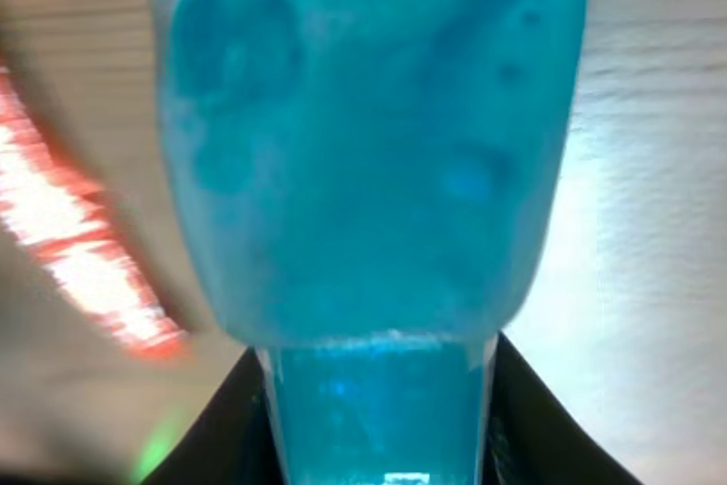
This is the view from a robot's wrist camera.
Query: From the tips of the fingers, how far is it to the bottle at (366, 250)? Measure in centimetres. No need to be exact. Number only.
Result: 4
